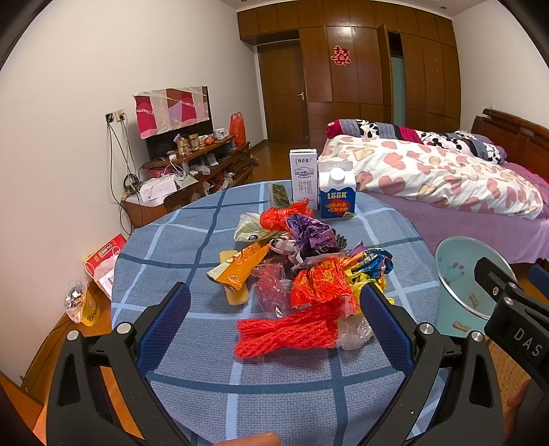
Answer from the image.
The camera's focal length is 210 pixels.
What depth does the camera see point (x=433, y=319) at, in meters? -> Its depth is about 0.195 meters.
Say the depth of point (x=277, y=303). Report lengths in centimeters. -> 25.0 centimeters from the camera.
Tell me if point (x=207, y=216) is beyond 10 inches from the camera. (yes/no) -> Yes.
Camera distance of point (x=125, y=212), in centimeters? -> About 132.0 centimeters from the camera.
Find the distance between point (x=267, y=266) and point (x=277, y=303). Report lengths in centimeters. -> ~5.3 centimeters
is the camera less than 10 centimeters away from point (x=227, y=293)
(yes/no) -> No.
